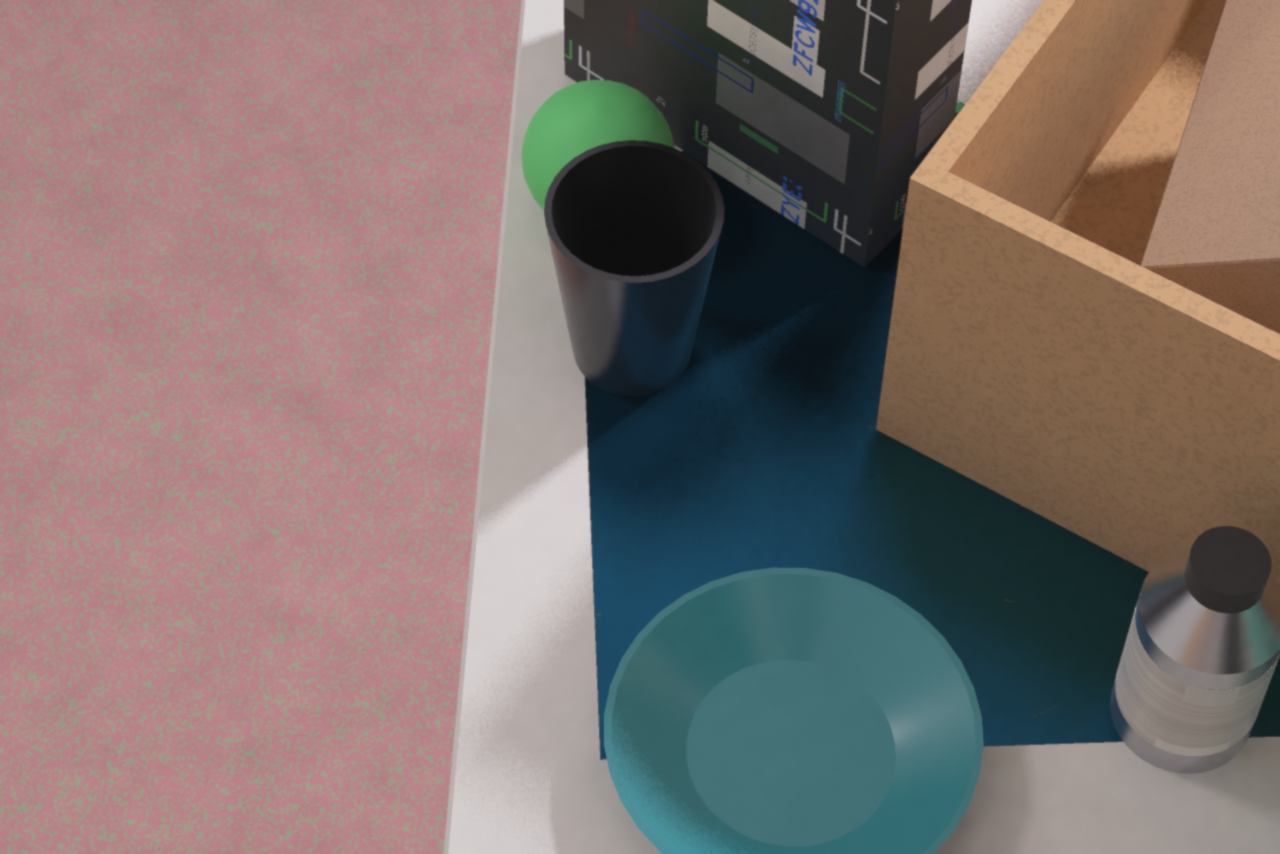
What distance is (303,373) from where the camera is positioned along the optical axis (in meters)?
2.454

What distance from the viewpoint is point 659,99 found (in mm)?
1360

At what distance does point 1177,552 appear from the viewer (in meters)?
1.164

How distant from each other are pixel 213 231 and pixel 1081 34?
4.589 ft

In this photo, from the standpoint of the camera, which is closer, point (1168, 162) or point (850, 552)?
point (850, 552)

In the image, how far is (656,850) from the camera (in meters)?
1.184

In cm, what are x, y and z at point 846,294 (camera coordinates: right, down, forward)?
(9.0, -5.8, 133.3)

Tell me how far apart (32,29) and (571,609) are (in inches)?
61.08

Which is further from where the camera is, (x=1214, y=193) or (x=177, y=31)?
(x=177, y=31)

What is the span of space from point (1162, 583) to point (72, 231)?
5.083 ft

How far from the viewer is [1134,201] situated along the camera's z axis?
4.461ft

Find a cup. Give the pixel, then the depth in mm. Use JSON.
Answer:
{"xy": [633, 234], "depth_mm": 1295}

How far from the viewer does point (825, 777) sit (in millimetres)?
1198

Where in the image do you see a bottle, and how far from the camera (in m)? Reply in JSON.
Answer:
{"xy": [1199, 653], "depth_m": 1.137}

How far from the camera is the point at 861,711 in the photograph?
1.214 meters

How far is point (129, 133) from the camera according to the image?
2.589 meters

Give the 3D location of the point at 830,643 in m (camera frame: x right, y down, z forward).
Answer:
(0.076, 0.087, 1.226)

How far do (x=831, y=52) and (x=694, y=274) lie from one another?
109mm

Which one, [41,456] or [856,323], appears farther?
[41,456]
